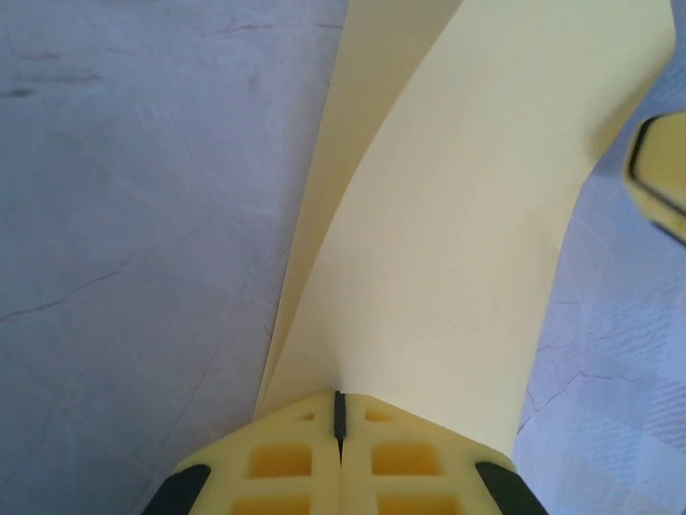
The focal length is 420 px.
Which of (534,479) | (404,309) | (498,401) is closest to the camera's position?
(404,309)

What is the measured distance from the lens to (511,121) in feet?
0.37

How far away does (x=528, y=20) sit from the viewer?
4.25 inches

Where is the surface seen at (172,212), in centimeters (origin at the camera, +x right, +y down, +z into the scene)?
(-2.5, -0.7, 6.5)

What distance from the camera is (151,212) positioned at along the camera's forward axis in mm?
63

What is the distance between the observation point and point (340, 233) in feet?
0.28

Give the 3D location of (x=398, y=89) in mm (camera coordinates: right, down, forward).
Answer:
(12, -35, 86)

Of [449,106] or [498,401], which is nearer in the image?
[449,106]

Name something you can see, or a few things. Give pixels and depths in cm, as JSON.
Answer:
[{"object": "sheet", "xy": [461, 237], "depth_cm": 10.8}]

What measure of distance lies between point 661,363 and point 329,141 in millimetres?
291

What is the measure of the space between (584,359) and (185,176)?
18.5cm

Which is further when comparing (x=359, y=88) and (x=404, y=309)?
(x=404, y=309)

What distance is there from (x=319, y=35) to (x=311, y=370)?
0.06 metres

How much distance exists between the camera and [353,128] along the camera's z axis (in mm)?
81

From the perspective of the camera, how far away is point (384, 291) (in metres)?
0.10

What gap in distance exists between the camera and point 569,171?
0.14 meters

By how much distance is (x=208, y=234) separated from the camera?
0.07 m

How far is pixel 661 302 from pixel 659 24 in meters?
0.15
